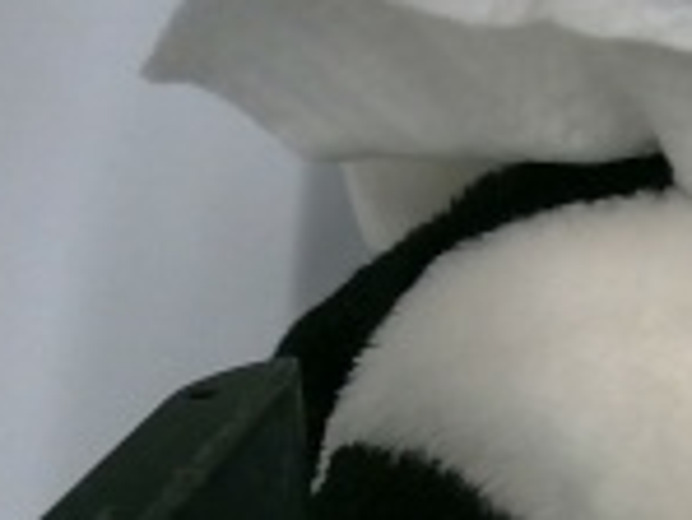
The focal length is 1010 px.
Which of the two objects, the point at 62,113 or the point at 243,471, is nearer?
the point at 243,471

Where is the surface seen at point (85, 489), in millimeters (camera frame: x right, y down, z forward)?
(-18, 16, 76)

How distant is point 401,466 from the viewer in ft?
0.381

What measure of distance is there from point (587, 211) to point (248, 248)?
14.2 centimetres

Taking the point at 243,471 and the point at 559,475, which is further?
the point at 559,475

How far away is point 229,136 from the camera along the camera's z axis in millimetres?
275

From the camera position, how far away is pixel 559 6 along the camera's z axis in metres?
0.114

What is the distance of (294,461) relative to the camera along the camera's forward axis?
0.093 m

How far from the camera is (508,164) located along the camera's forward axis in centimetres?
14.0

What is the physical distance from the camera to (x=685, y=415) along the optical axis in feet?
0.369

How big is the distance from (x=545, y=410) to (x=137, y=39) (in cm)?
20.4

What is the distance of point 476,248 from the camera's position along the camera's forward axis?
13.5 cm

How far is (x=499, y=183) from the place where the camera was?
0.142 meters

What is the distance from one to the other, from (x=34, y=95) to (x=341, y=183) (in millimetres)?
84

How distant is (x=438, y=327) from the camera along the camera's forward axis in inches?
5.16

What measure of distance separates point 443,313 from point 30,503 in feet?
0.493

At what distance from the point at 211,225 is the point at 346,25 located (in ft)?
0.476

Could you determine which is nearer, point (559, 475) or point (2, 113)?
point (559, 475)

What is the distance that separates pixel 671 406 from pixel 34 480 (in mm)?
176

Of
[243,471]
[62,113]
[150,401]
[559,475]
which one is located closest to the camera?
[243,471]

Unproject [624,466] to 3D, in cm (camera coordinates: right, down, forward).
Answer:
(3.2, 2.4, 11.2)

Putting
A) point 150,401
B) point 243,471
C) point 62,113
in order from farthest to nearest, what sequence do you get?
point 62,113
point 150,401
point 243,471

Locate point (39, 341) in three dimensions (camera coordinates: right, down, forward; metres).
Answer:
(-0.071, 0.020, 0.262)
